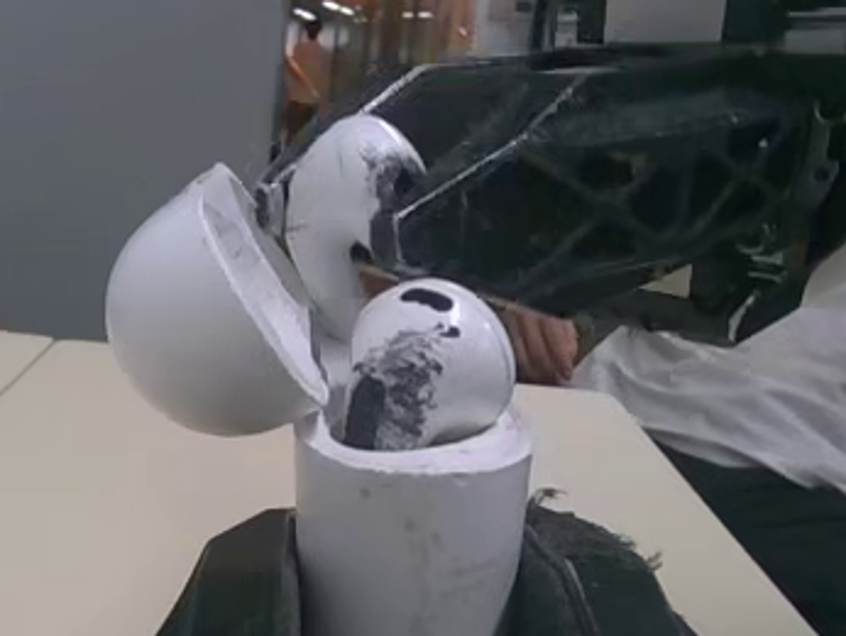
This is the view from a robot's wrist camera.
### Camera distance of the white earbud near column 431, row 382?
~8 centimetres

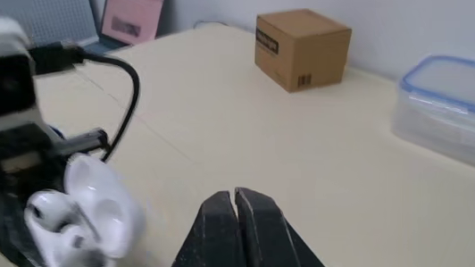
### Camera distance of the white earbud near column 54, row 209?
~13 centimetres

